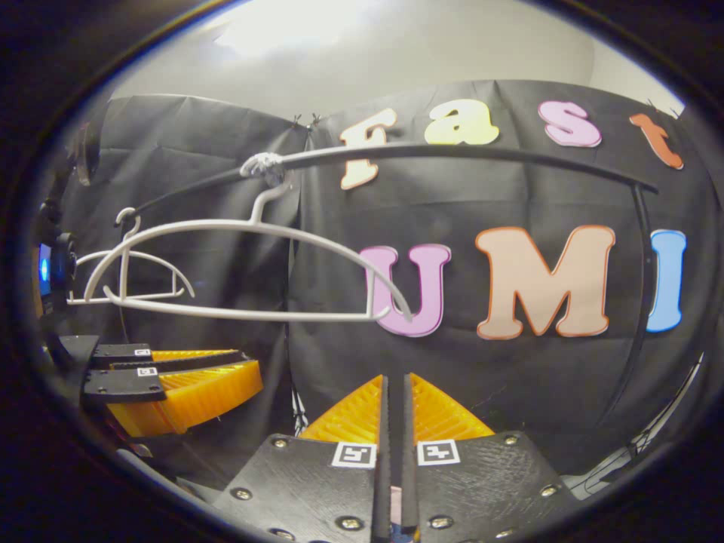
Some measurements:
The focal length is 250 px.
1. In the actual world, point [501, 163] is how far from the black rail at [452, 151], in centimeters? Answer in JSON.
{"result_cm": 46.4}
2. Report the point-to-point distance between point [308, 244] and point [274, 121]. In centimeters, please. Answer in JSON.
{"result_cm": 72.9}
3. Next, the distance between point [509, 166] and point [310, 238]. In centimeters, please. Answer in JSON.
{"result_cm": 56.9}
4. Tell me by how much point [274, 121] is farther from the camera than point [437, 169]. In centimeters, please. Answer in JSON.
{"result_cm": 26.7}
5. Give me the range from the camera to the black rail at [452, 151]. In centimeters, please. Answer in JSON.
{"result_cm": 19.1}
